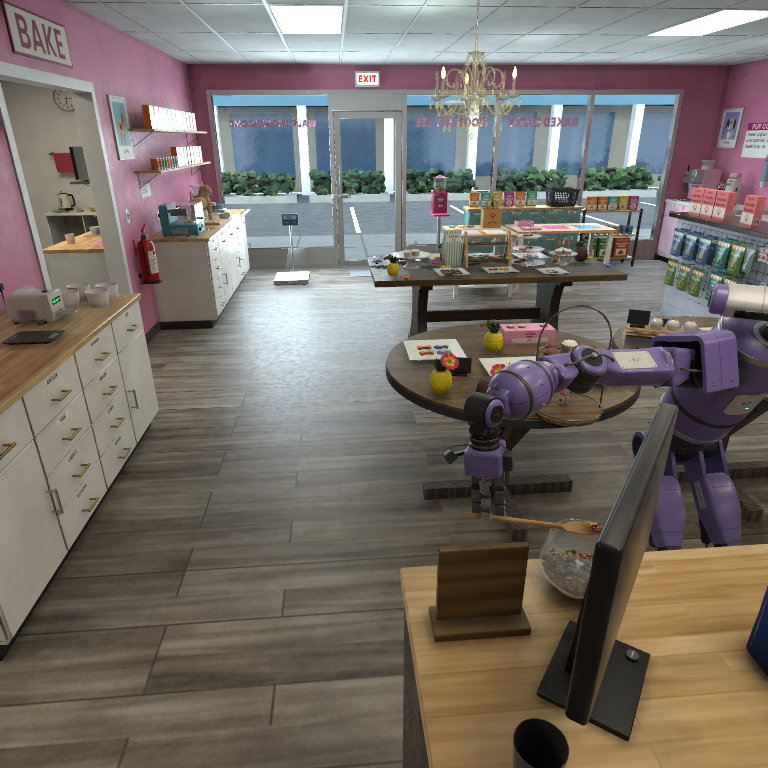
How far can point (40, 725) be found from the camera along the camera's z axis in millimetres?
1832

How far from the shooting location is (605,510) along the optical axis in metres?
2.864

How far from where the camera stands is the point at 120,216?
4.716 meters

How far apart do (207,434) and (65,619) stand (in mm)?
1531

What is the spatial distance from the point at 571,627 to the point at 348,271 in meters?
7.291

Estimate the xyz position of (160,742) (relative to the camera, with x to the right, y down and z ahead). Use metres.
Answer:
(-0.712, 1.142, 1.777)

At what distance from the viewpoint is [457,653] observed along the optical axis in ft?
3.630

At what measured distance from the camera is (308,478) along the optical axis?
315.3 cm

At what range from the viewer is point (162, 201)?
5.882 m

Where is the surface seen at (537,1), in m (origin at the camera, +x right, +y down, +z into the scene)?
(1.092, -2.721, 3.969)

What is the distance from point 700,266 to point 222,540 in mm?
4958

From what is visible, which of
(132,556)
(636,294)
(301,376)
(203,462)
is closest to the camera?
(132,556)

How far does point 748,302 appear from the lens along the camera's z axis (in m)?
1.393

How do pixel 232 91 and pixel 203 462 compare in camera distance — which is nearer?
pixel 203 462

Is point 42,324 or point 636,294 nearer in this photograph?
point 42,324

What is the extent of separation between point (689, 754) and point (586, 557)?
43.3 centimetres

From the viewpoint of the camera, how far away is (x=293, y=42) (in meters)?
5.575

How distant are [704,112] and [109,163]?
25.544 feet

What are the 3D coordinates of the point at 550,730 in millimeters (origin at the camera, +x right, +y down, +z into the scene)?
(254, 529, 851)

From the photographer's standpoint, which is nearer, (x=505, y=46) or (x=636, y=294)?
(x=505, y=46)

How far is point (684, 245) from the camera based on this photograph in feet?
17.696

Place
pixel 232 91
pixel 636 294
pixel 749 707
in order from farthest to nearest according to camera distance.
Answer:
pixel 232 91, pixel 636 294, pixel 749 707

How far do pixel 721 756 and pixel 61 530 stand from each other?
8.008ft
